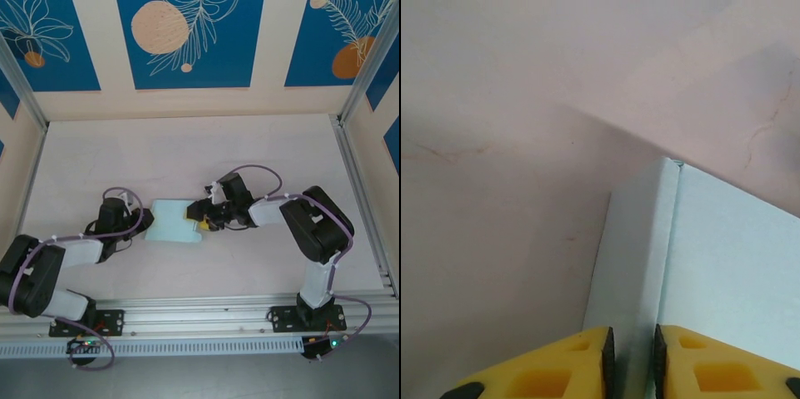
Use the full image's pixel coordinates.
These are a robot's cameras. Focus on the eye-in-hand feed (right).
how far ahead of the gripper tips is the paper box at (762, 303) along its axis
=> ~2.2 centimeters
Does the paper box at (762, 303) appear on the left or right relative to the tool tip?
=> right
